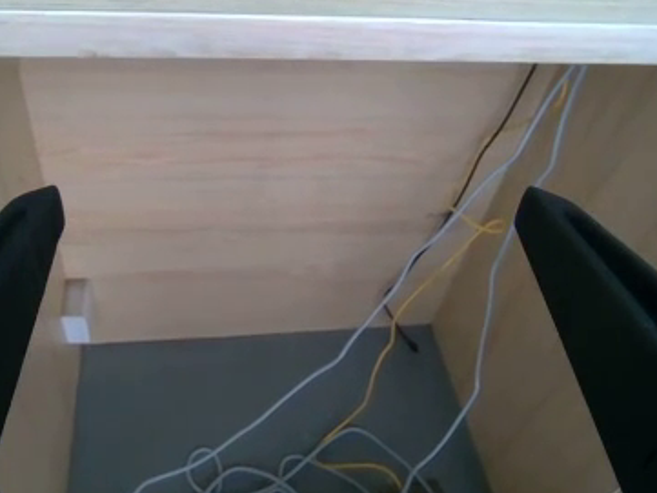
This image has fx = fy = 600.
Measure how far the surface at (77, 302) and the surface at (450, 339) are from each other.
Answer: Best guess: 704 millimeters.
For the log: distance between the surface at (71, 475) and the surface at (423, 450)?
Answer: 617 millimeters
Guess how far the surface at (301, 222) is from the lens.
Answer: Looks like 992 millimeters.
Which one is more distant from the lens: the surface at (423, 450) or the surface at (71, 475)?
Answer: I think the surface at (423, 450).
Looking at this photo, is the surface at (457, 341) or the surface at (77, 302) farther from where the picture was taken?
Answer: The surface at (457, 341) lies farther out.
How far does the camera sit from the surface at (450, 339)?
Answer: Close to 1216 millimeters.
Please compute the straight-line distance between the surface at (457, 341) and the surface at (621, 330).
Answer: Close to 1120 millimeters.
